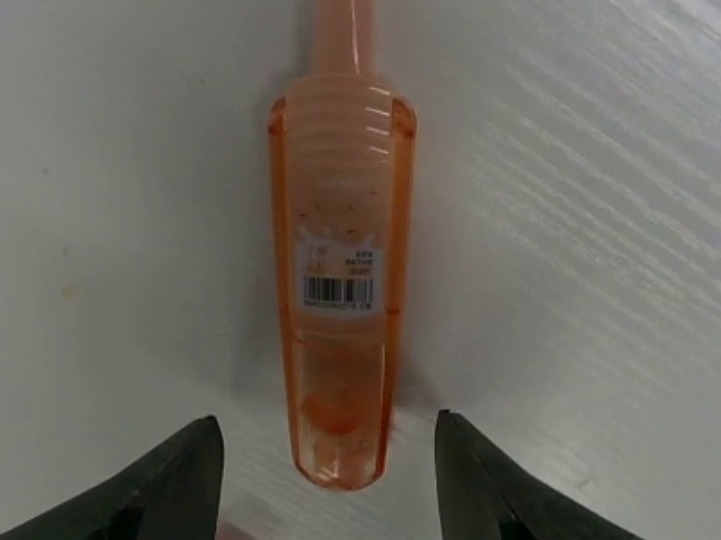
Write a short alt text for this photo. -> A slim, translucent orange plastic item with a barcode sticker lies between two dark gripper fingers.
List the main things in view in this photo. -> translucent orange plastic item, barcode label, two black gripper fingers
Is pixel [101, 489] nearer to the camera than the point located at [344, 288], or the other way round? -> pixel [101, 489]
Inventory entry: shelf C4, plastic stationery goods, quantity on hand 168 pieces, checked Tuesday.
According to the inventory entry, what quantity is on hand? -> 168 pieces
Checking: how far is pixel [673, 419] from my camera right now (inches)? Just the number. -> 5.7
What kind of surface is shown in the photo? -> It is a pale, whitish surface with a wood-grain-like texture.
